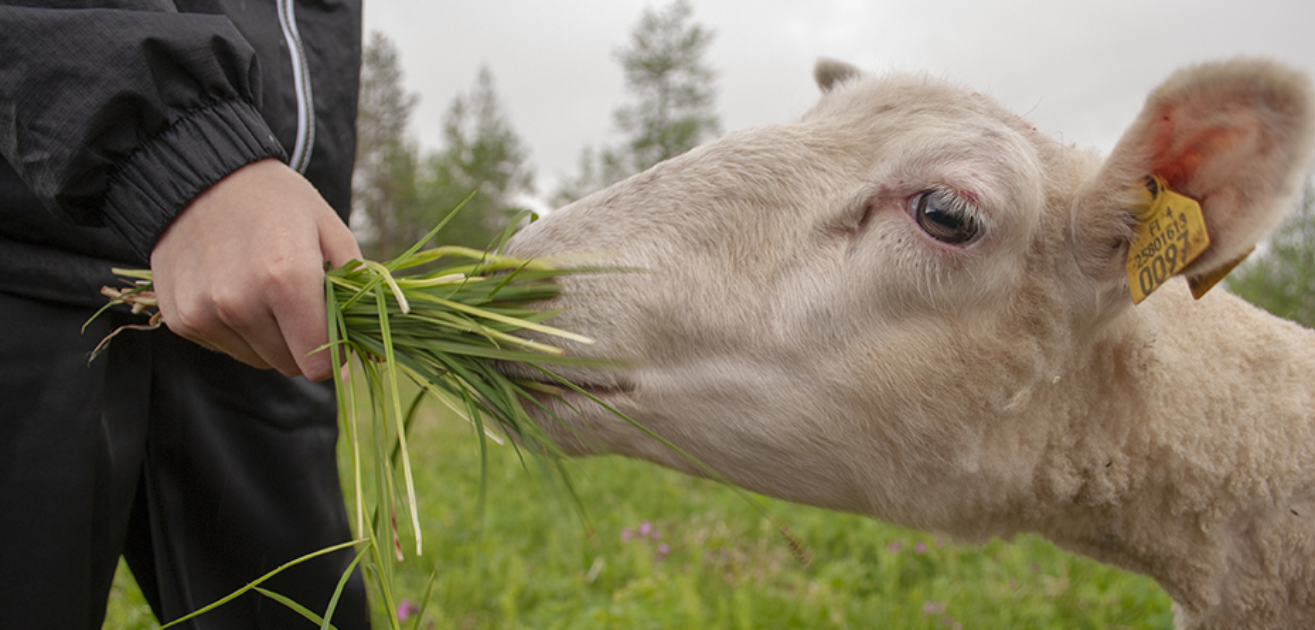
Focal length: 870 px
> The yellow ear tag at (1164, 238) and the elastic cuff at (183, 169): which is further from the camera?
Looks like the yellow ear tag.
> is the spot at (916, 211) closer than 8 inches to the camera
no
> What depth would a depth sensor at the camera report for the spot at (129, 398)? [inches]
Estimated at 16.1 inches.
